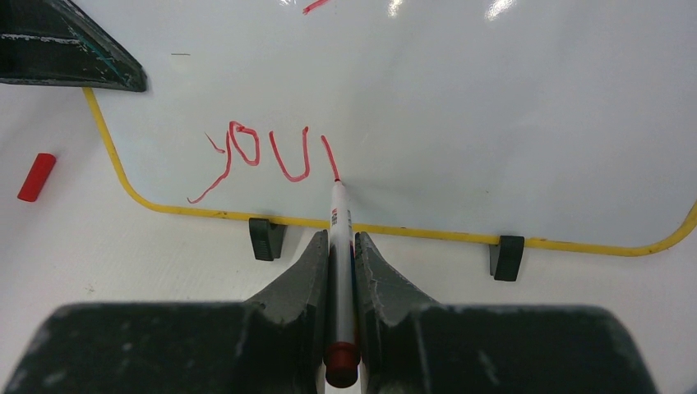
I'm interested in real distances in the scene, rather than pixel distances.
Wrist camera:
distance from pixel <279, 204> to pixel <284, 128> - 5 centimetres
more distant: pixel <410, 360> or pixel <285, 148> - Pixel <285, 148>
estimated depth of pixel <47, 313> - 26 centimetres
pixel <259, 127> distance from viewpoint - 21 centimetres
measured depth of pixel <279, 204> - 24 centimetres
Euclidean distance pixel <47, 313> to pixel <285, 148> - 22 centimetres
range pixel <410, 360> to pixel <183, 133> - 22 centimetres
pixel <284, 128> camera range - 21 centimetres
